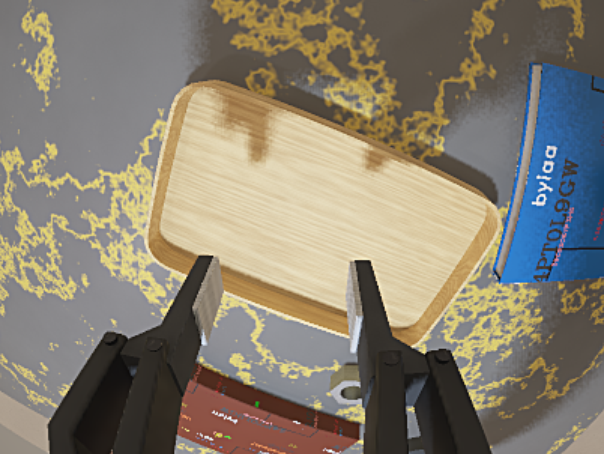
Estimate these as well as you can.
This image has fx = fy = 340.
Q: Is the spot at pixel column 531, row 331 less than 50 cm from the camera? Return a boolean.
A: true
Q: Is the box at column 260, row 426 less than 20 cm from the camera? Return a boolean.
A: false
Q: Is the spot at pixel column 272, row 83 less than 9 cm from the camera? Return a boolean.
A: false
Q: Is the nut at column 344, row 379 less than 58 cm from the camera? Return a boolean.
A: true
Q: Is the book at column 580, row 176 less than 6.7 cm from the camera? Return a boolean.
A: false
Q: Is the spot at pixel column 179, row 62 less than 30 cm from the camera? Return a boolean.
A: true
Q: What's the range from the camera to the tray at column 310, row 212, in centimeters?
A: Roughly 20.1 cm from the viewpoint.
